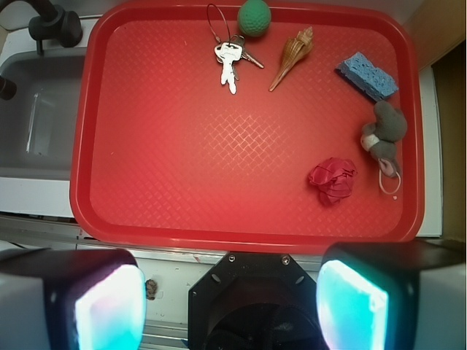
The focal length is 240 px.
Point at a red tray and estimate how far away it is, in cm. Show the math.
Position in the image: (102, 146)
Opposite edges: (77, 119), (421, 133)
Size in the image = sqrt((421 - 77)^2 + (133 - 119)^2) = 344 px
Actual size: about 40.6 cm
Distance from the camera = focal length * actual size / size in the image = 240 * 40.6 / 344 = 28.3 cm
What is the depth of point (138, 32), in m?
0.304
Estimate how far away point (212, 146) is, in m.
0.285
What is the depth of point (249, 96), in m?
0.289
